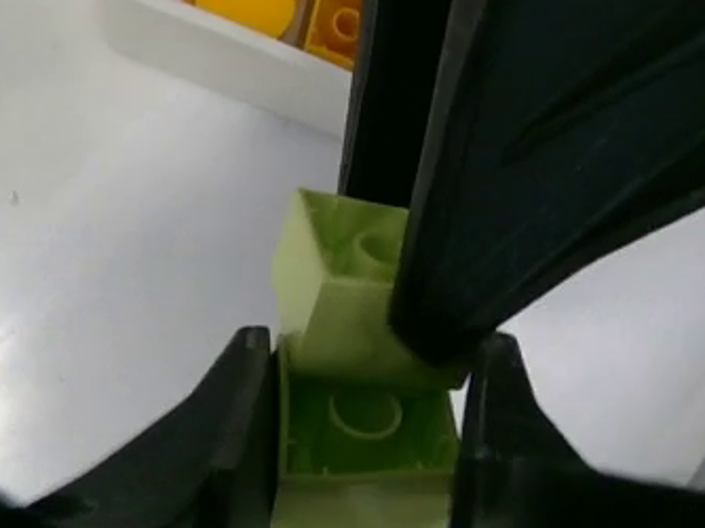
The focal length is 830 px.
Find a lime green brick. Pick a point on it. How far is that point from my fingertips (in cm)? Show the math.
Where the fingertips would meet: pixel (343, 358), depth ≈ 14.9 cm
Lime green brick: pixel (338, 252), depth ≈ 13.9 cm
Ahead = object depth - fingertip depth = 13.9 - 14.9 = -1.0 cm
Right of the fingertips ≈ 0.0 cm
Down from the fingertips ≈ -1.9 cm
Straight-line distance = √(ahead² + right² + down²) = √((-1.0)² + 0.0² + (-1.9)²) = 2.1 cm
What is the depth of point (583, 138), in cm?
12.0
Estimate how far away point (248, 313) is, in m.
0.34
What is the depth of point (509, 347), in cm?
13.2
